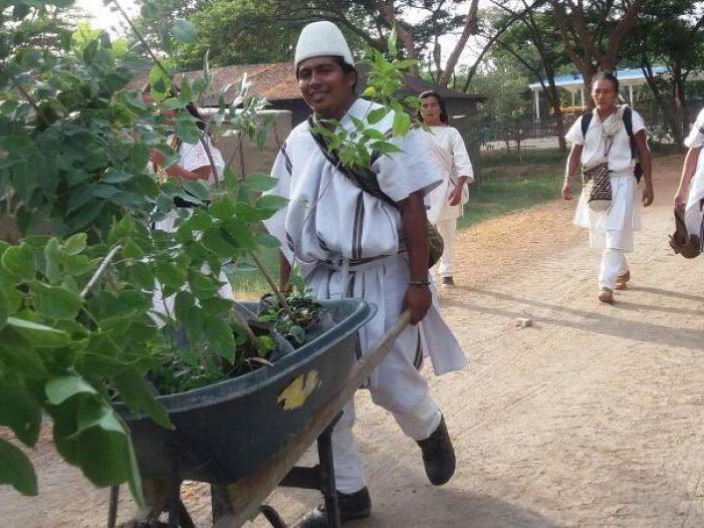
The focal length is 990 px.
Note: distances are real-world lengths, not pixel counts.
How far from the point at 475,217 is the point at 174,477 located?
12.6 m

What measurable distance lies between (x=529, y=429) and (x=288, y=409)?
265cm

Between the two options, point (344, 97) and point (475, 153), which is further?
point (475, 153)

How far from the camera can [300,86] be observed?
3774 mm

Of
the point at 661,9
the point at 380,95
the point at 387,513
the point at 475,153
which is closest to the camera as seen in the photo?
the point at 380,95

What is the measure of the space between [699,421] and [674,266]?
463 cm

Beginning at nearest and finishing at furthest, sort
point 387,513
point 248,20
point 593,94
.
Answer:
point 387,513 < point 593,94 < point 248,20

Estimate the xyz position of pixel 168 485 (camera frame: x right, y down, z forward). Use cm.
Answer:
(-48, 58, 259)

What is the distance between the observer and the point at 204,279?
2.05m

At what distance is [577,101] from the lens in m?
53.5

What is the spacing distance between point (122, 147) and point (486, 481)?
2562 millimetres

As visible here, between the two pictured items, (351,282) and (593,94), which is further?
(593,94)

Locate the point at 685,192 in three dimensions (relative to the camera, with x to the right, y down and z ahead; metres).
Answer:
(2.56, -0.55, 7.59)

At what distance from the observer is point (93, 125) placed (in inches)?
92.8

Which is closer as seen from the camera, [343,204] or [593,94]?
[343,204]

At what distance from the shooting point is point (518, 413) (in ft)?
17.0

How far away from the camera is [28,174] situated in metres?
2.14

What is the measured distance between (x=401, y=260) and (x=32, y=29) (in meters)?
1.98

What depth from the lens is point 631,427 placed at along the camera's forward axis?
16.0 ft

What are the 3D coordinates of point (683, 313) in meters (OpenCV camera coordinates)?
(2.47, 0.37, 7.37)

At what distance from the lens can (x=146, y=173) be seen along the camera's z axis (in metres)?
2.39

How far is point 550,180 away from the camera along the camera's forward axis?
21.6m

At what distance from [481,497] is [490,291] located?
451cm
